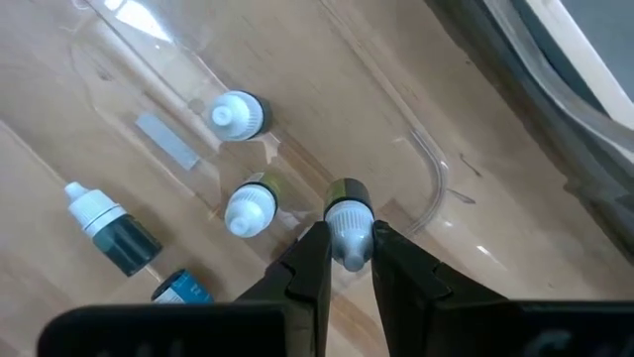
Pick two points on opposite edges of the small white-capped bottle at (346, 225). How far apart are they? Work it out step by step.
True size ≈ 1.5 cm
Edge pixels: (330, 229), (374, 219)
Size in pixels = √((374 - 330)² + (229 - 219)²) = 45 px
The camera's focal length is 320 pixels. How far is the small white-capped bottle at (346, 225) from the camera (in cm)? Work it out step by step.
Distance = focal length × true size / size in pixels = 320 × 1.5 / 45 = 10.7 cm
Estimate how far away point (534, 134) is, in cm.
15.0
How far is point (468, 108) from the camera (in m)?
0.148
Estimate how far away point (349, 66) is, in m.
0.144
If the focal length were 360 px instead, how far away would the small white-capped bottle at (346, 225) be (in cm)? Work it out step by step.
Distance = focal length × true size / size in pixels = 360 × 1.5 / 45 = 12.0 cm
